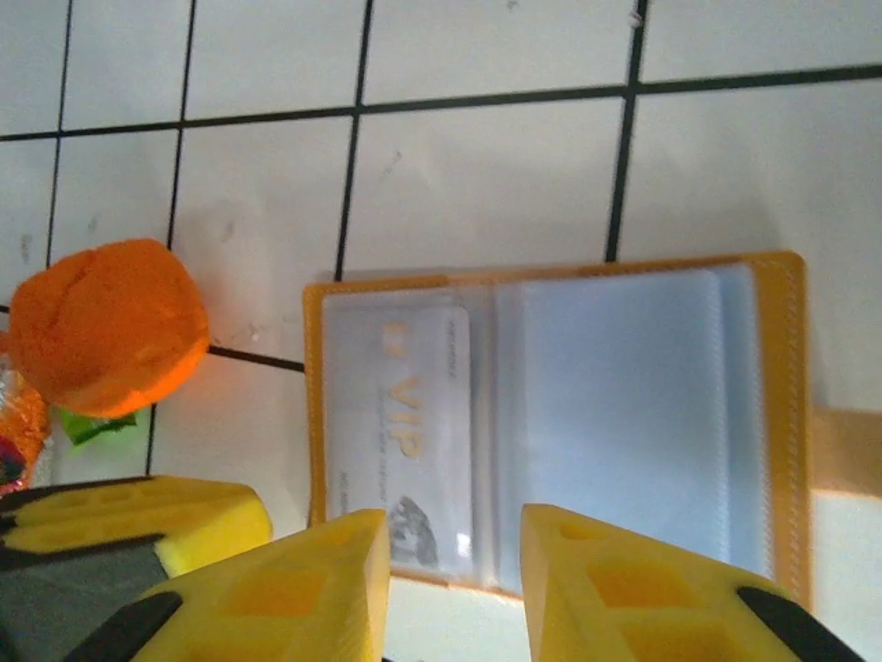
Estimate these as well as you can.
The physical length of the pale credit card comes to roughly 8.8 cm.
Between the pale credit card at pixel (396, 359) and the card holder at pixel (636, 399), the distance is 7.8 cm.
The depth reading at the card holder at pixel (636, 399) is 15.0 cm.
